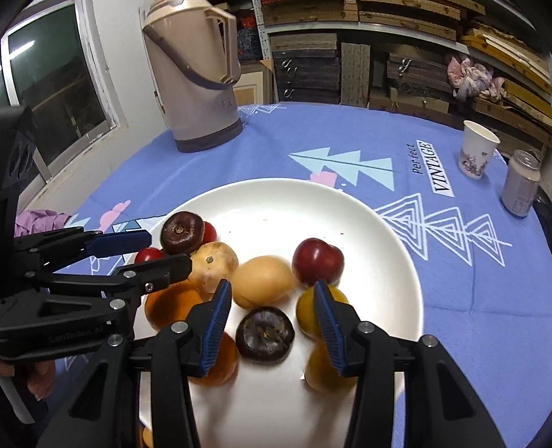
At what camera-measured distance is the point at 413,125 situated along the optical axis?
405mm

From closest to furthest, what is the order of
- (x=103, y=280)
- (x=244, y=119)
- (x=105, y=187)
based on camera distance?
(x=103, y=280) < (x=105, y=187) < (x=244, y=119)

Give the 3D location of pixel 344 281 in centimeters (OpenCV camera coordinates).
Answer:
(5.8, 4.8, 17.6)

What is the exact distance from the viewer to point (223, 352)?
0.117 m

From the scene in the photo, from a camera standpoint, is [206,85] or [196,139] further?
[196,139]

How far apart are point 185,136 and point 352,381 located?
468 mm

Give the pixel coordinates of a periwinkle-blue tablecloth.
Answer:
(473,282)

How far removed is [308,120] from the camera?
1.458 ft

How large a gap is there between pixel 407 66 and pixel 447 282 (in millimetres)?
1219

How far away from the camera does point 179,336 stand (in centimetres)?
6.7

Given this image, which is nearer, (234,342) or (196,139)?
(234,342)

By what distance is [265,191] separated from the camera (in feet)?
0.786

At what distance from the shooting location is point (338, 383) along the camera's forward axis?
9.8 cm

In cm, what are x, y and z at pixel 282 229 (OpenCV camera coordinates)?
(0.6, 0.5, 22.5)

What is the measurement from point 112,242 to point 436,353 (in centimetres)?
20.7

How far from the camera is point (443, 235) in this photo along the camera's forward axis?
200 millimetres

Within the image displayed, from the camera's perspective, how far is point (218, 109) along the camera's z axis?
1.259ft

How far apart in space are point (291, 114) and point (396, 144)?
0.815 ft
